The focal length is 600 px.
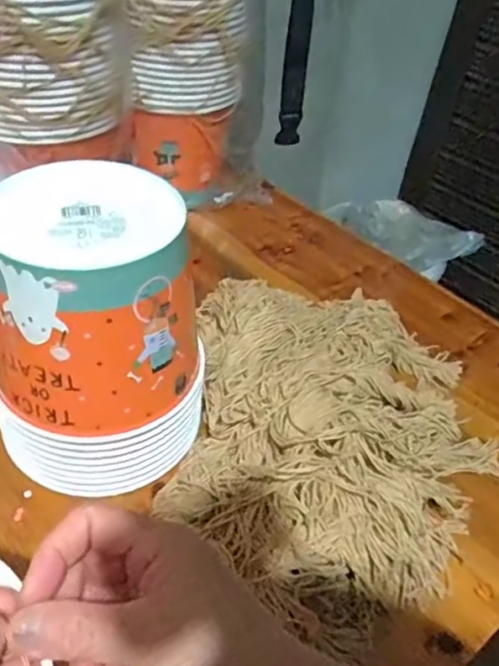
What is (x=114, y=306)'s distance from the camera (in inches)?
14.09

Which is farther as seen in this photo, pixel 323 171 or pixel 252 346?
pixel 323 171

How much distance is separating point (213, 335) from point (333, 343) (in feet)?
0.36

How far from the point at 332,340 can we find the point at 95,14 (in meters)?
0.36

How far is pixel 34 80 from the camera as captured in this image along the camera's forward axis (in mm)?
548

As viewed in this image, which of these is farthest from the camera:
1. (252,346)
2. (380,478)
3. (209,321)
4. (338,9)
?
(338,9)

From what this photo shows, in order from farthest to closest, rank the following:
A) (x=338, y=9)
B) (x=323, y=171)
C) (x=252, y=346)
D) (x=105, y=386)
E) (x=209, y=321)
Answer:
(x=323, y=171)
(x=338, y=9)
(x=209, y=321)
(x=252, y=346)
(x=105, y=386)

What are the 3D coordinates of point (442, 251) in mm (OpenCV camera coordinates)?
(419, -176, 1326)

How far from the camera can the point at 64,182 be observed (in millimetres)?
409

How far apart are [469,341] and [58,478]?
43.9 centimetres

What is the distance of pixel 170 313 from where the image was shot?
39.1 centimetres

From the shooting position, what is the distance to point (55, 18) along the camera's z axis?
52.6 centimetres

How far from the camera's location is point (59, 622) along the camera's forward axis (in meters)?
0.23

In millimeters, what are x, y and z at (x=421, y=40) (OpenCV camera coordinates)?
(417, -709, 1490)

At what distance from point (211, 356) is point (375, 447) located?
0.17 m

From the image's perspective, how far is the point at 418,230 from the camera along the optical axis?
133.5cm

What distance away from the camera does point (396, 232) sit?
136.5 cm

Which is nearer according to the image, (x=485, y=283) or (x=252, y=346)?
(x=252, y=346)

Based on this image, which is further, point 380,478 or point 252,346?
point 252,346

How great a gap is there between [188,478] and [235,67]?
1.556 ft

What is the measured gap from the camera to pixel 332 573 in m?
0.39

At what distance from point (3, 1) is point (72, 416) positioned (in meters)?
0.36

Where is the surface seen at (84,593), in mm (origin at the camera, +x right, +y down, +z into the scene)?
(-75, 118, 268)
